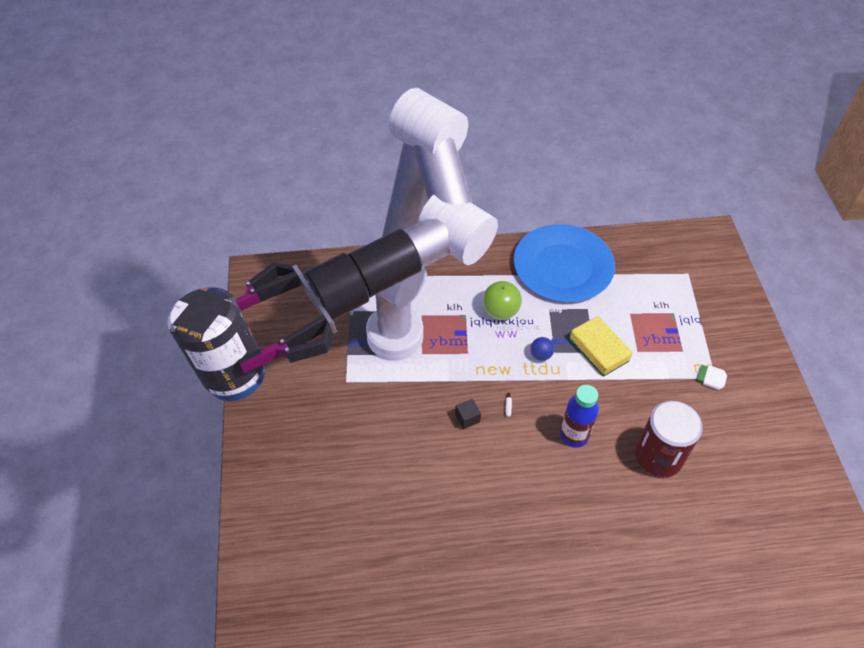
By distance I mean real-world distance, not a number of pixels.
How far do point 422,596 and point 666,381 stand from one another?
0.53m

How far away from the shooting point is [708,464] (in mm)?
1243

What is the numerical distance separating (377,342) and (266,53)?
183.1 centimetres

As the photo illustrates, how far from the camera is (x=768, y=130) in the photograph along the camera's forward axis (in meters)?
2.60

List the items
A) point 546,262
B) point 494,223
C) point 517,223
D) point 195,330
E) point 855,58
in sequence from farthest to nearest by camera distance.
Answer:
1. point 855,58
2. point 517,223
3. point 546,262
4. point 494,223
5. point 195,330

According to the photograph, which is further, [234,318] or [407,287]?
[407,287]

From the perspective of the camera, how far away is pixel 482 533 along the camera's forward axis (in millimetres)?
1176

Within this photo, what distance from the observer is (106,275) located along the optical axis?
2.23m

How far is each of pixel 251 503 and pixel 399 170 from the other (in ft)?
1.74

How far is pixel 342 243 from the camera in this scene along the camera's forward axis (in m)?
2.31

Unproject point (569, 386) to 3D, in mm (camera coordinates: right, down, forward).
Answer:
(224, 102, 1322)

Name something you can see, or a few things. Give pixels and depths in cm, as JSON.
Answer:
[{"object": "can", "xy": [668, 439], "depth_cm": 114.5}, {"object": "bottle", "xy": [580, 417], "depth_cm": 118.6}]

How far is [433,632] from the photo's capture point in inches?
43.11

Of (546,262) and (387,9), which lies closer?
(546,262)

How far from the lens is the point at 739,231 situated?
234.4cm

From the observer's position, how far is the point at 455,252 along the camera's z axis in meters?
1.04

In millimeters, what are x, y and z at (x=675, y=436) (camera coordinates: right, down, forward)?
(343, 159, 1147)

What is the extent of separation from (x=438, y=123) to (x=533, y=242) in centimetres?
49.5
